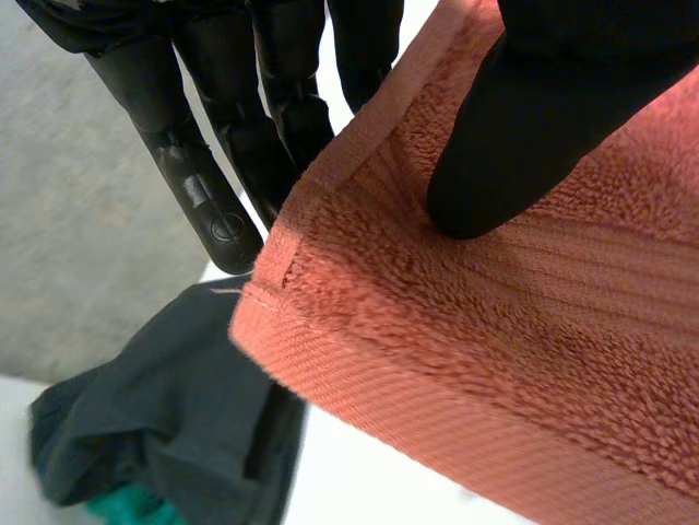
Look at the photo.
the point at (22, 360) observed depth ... 59 centimeters
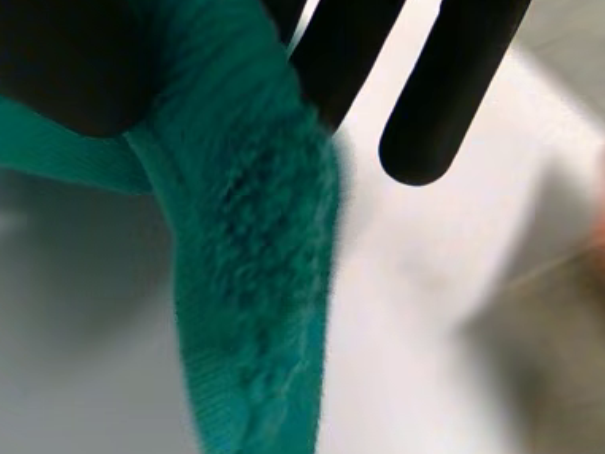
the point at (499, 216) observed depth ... 35 centimeters
